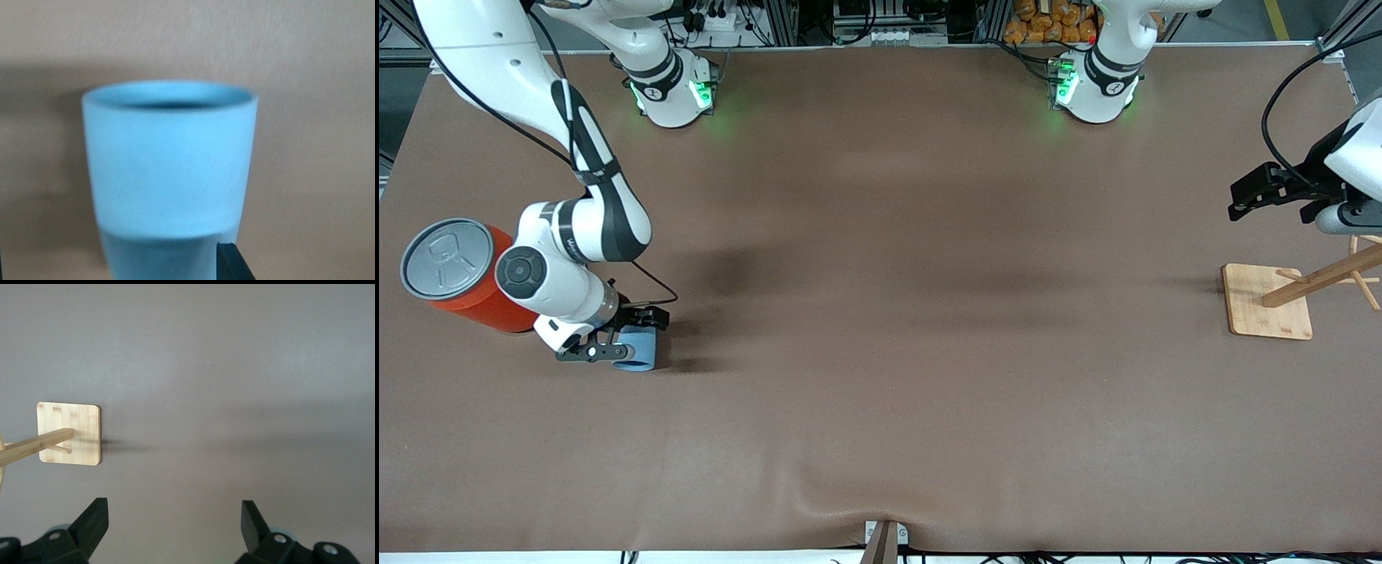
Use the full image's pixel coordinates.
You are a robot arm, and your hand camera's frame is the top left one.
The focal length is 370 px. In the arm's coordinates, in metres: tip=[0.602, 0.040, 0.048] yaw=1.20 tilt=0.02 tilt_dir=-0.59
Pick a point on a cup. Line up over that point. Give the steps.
Cup: at (169, 174)
Where the gripper would land: (109, 251)
Gap right in the image ~ 0.024 m
Gap up in the image ~ 0.045 m
Image right, in the arm's axes = (cos(yaw), sin(yaw)) = (cos(1.20), sin(1.20)) = (0.362, 0.932)
Image up, in the arm's axes = (-sin(yaw), cos(yaw)) = (-0.932, 0.362)
Move = gap right * image right + gap up * image up = 0.024 * (0.362, 0.932) + 0.045 * (-0.932, 0.362) = (-0.033, 0.039) m
New position = tip + move = (0.602, 0.040) + (-0.033, 0.039) = (0.569, 0.079) m
Length of the move = sqrt((-0.033)**2 + 0.039**2) = 0.051 m
Lined up to begin with (within 0.02 m)? 0.051 >= 0.02, so no
